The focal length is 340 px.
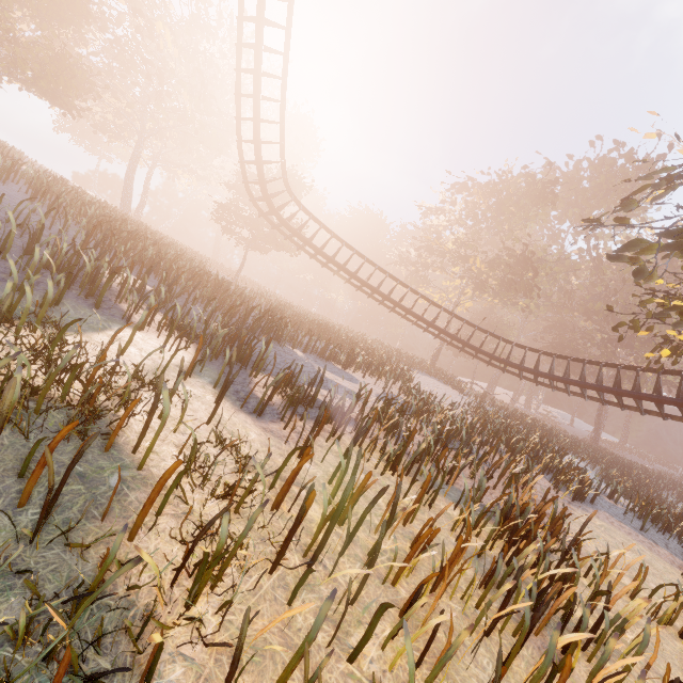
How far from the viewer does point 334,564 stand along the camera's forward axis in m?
3.91

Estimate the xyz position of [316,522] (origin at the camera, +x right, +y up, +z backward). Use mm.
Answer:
(-359, -2586, -4883)

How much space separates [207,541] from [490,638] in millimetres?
3819

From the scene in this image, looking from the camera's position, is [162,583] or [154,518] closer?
[162,583]

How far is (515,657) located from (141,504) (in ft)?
16.2

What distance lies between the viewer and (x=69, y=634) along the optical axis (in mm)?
2279

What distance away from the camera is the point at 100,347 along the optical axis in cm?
628

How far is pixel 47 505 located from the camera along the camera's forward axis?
2.78 metres

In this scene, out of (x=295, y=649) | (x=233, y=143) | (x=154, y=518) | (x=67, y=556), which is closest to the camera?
(x=67, y=556)

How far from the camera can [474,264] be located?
1512 inches

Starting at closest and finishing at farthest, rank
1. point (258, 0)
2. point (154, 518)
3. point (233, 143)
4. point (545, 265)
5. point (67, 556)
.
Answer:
1. point (67, 556)
2. point (154, 518)
3. point (258, 0)
4. point (545, 265)
5. point (233, 143)

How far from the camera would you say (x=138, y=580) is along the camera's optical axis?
2957 millimetres

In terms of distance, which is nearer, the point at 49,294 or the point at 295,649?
the point at 295,649

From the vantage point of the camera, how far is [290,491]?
5.26m

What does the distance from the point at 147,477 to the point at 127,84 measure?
141 feet

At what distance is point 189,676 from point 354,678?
150cm

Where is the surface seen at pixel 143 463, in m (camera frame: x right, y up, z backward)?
(-2.40, -1.48, -4.13)

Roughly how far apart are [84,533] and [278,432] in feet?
12.7

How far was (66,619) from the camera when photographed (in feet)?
8.21

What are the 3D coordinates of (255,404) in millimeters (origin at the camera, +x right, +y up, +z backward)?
(-1888, -1395, -7504)

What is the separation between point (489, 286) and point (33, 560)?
38.0 metres

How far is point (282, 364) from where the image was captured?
11.8 metres

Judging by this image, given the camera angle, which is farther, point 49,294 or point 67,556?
point 49,294
